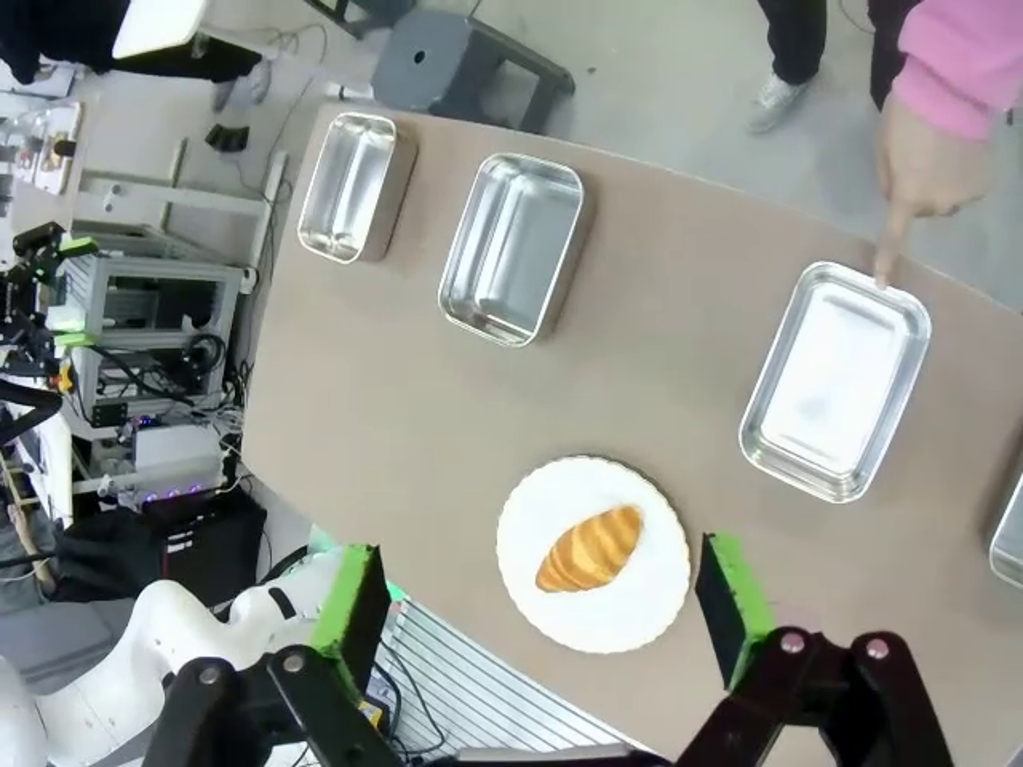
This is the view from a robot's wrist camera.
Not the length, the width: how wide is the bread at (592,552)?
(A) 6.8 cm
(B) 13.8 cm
(A) 6.8 cm

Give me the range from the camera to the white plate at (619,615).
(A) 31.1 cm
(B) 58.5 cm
(B) 58.5 cm

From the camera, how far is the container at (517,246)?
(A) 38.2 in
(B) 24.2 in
(B) 24.2 in

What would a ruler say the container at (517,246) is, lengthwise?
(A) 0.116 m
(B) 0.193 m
(B) 0.193 m

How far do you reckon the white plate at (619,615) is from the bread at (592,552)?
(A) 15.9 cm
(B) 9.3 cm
(B) 9.3 cm

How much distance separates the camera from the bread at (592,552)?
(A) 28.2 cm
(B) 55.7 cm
(B) 55.7 cm

